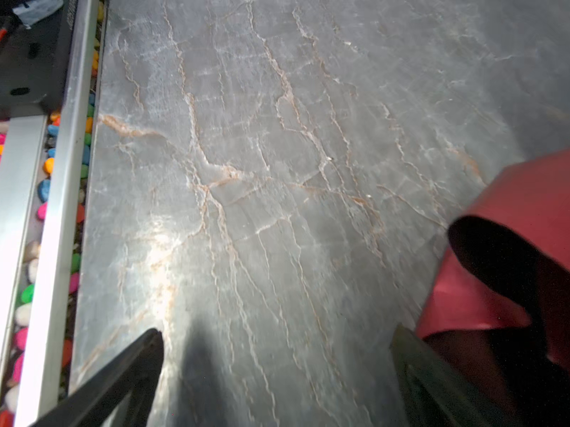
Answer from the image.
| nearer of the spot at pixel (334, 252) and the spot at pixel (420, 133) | the spot at pixel (334, 252) |
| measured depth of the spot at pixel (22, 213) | 12.8 centimeters |
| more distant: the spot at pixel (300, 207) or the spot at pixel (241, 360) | the spot at pixel (300, 207) |
